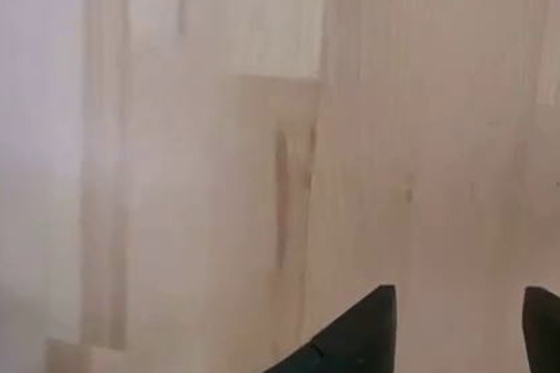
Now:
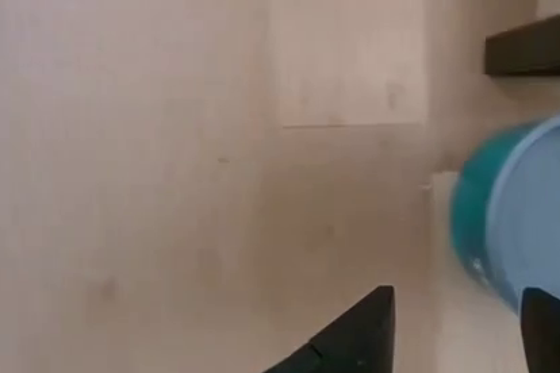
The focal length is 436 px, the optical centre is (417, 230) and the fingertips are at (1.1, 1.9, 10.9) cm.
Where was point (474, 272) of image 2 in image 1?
out of view
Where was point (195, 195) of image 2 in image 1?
[473, 144]
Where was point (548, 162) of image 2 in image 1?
out of view
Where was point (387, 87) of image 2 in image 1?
out of view
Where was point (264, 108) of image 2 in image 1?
[529, 88]
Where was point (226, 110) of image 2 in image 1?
[504, 88]
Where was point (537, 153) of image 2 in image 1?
out of view
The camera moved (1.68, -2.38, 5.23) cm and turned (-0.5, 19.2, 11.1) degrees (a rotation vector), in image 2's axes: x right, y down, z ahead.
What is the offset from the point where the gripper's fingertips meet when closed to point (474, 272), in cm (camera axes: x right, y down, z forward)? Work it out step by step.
Match in image 1: out of view, so can't triangulate
Depth ≈ 13.2 cm
Right of the camera = (x - centre x) * depth / focal length = (474 - 417) * 13.2 / 436 = 1.7 cm
Down from the camera = (y - centre y) * depth / focal length = (272 - 230) * 13.2 / 436 = 1.3 cm
Offset = (right, down, depth) - fingertips = (1.7, 1.3, 13.2) - (1.1, 1.9, 10.9) = (0.6, -0.6, 2.3) cm
Between the fingers? no
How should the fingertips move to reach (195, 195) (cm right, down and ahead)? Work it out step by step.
Match in image 1: (473, 144)
Lens distortion: small
Without the rotation = (473, 144) rotated by (0.5, -19.2, -11.1) degrees = (308, 143)
Shift in x = 308 - 195 = 113 px
Pixels from centre = 308 - 417 = -109 px
Depth = (focal length * move right - pixels from centre * move ahead) / shift = (436 * 1.68 - (-109) * 5.23) / 113 = (732.48 - (-570.07)) / 113 = 1302.55 / 113 = 11.5 cm
Right of the camera = (x - centre x) * depth / focal length = (195 - 417) * 11.5 / 436 = -5.9 cm
Down from the camera = (y - centre y) * depth / focal length = (195 - 230) * 11.5 / 436 = -0.9 cm
Offset = (right, down, depth) - fingertips = (-5.9, -0.9, 11.5) - (1.1, 1.9, 10.9) = (-7.0, -2.8, 0.6) cm
Between the fingers? no
